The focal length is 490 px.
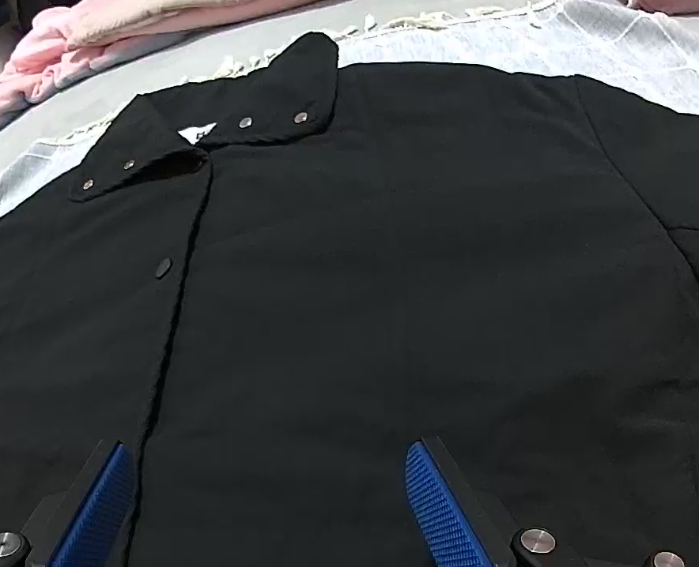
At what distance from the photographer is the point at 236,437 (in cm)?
19.1

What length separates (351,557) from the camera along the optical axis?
0.15m

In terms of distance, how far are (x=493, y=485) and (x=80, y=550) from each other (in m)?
0.13

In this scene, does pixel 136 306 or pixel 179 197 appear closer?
pixel 136 306

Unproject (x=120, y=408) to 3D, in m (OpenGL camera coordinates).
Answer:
(-0.108, -0.060, -0.208)

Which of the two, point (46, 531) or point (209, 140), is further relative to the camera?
point (209, 140)

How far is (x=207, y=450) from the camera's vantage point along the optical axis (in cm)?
19.0

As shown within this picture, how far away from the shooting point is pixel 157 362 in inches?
8.76

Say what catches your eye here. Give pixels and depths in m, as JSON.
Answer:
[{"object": "black coat", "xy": [349, 317], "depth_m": 0.221}]

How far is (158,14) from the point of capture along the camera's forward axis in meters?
0.65

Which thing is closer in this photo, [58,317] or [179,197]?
[58,317]

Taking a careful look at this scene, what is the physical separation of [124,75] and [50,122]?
0.456ft

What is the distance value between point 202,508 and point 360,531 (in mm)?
65

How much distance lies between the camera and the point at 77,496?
0.08 meters

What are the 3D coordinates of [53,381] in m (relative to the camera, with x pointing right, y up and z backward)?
(-0.161, -0.053, -0.227)

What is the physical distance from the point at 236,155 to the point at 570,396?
272mm

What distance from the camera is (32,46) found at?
2.464 ft

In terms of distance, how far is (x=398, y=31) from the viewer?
0.47 metres
